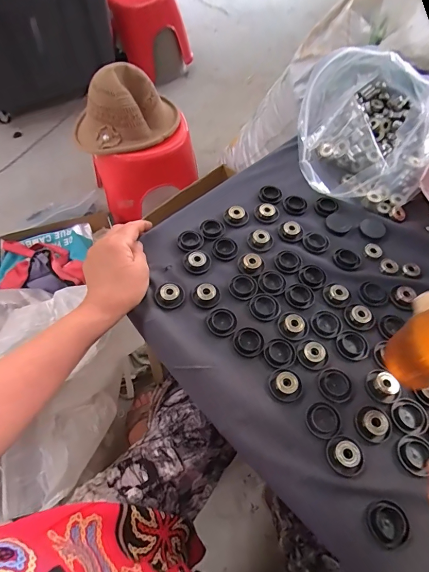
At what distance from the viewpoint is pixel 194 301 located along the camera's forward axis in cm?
41.3

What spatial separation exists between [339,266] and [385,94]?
0.34 m

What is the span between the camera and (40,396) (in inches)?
13.09

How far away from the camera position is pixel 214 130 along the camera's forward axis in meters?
1.47

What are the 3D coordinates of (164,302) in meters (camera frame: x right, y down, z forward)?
(-0.058, 0.019, 0.407)

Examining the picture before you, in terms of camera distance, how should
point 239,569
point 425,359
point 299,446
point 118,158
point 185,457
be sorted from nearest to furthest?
point 425,359, point 299,446, point 185,457, point 239,569, point 118,158

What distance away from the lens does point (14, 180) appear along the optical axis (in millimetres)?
1230

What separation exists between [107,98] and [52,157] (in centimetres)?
54.3

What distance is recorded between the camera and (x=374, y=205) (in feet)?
1.65

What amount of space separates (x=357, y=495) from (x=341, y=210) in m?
0.34

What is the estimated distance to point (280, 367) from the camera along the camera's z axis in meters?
0.37

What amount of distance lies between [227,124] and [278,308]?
1.29m

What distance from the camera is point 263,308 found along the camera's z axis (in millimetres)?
409

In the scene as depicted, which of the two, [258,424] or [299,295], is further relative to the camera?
[299,295]

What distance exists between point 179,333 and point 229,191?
23.7 centimetres

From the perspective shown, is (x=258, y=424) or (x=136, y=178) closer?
(x=258, y=424)

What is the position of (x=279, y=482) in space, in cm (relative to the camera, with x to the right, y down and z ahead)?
(5.9, 18.0, 32.6)

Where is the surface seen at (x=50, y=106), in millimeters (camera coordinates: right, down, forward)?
(-660, -722, 1418)

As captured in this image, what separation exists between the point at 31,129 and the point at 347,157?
50.78 inches

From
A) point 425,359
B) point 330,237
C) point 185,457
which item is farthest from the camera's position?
point 330,237

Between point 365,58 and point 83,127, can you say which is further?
point 83,127

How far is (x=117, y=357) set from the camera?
0.60 metres

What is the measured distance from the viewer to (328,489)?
0.32 meters
